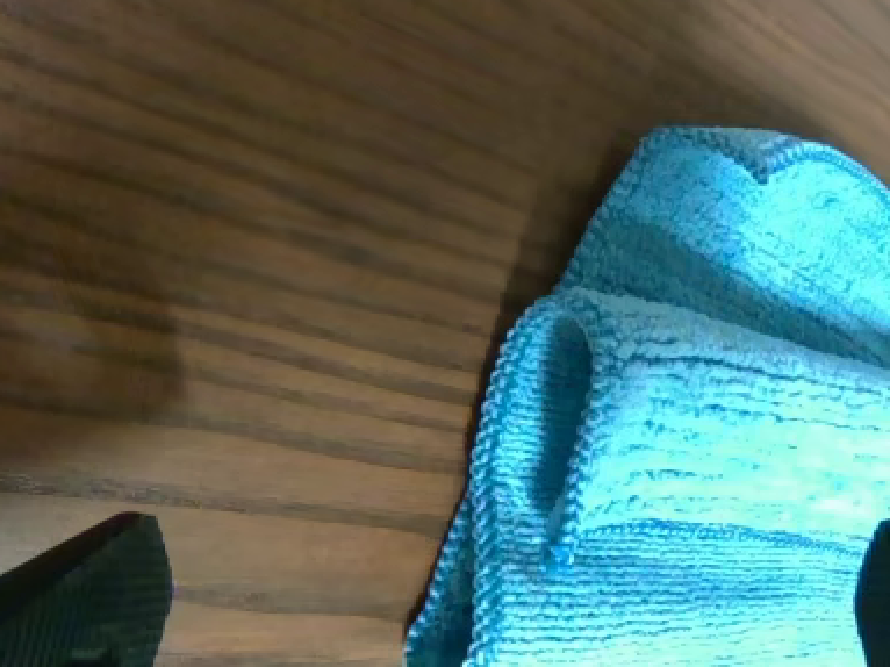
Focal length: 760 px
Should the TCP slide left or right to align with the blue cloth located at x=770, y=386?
right
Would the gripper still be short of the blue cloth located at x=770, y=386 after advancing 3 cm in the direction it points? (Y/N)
Y
